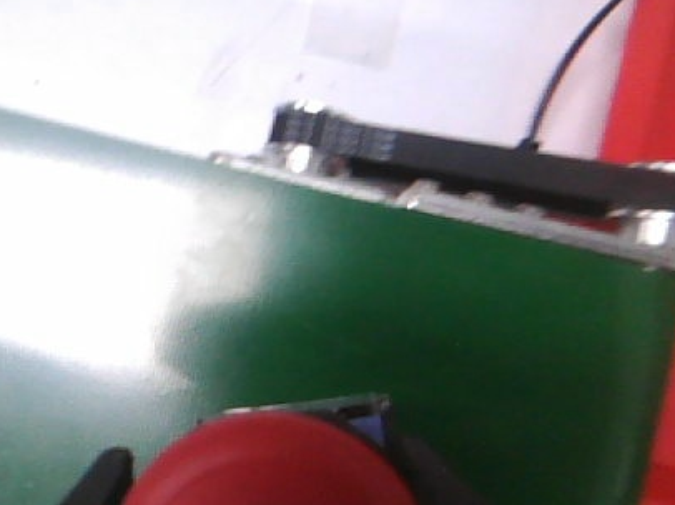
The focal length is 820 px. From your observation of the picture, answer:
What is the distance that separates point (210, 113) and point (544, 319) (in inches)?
5.25

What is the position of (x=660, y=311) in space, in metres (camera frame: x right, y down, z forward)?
(0.080, 0.015, 0.214)

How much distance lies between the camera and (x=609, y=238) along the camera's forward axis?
0.701 feet

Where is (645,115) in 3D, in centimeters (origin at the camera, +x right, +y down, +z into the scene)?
(9.2, -4.1, 26.0)

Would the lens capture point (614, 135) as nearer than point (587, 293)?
No

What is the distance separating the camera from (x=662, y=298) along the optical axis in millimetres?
214

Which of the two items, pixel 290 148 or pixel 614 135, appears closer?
pixel 290 148

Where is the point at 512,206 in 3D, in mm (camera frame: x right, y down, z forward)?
(45, -12, 221)

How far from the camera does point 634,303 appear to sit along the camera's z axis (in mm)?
213

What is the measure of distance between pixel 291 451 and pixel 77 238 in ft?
0.420

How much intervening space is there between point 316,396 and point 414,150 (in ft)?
0.239

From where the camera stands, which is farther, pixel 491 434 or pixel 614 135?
pixel 614 135

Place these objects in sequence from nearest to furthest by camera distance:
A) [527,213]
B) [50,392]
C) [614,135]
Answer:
[50,392] → [527,213] → [614,135]

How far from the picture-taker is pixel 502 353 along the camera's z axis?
0.208 meters

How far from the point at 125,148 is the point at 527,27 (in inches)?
6.18

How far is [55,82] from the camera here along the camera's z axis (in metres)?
0.274

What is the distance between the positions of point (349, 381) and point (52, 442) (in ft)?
0.245

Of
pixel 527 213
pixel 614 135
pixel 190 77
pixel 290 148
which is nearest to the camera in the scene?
pixel 527 213

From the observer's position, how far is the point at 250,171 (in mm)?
205

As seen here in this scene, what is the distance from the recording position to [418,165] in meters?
0.226

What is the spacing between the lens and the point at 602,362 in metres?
0.210

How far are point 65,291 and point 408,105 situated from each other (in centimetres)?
14.1

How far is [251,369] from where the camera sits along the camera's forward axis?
20.1 centimetres
